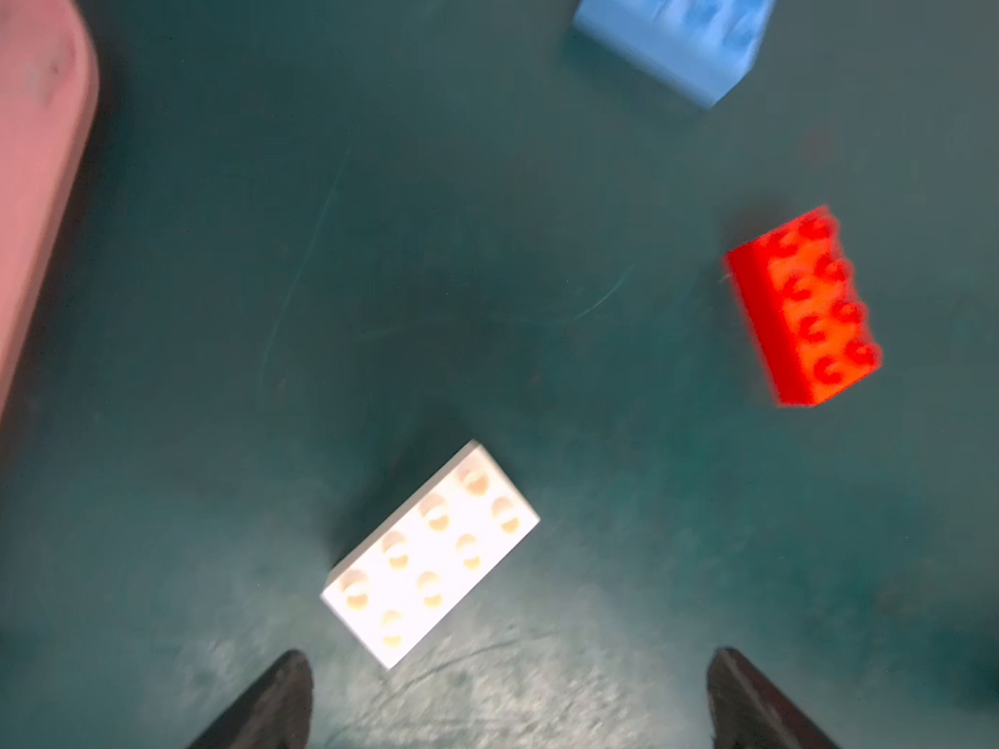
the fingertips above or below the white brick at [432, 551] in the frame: Below.
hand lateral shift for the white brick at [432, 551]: 2.4 centimetres left.
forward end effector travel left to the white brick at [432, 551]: 5.3 centimetres.
